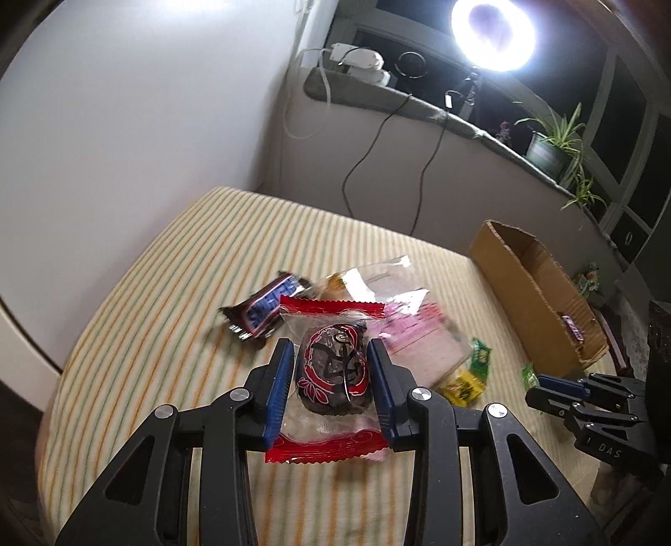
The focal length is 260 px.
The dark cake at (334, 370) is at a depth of 10 cm.
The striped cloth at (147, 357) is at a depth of 14 cm.
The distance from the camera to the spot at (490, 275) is 32 cm.
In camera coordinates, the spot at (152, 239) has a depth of 24 cm.
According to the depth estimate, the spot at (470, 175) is 55 cm from the camera.
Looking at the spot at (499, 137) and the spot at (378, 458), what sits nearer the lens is the spot at (378, 458).
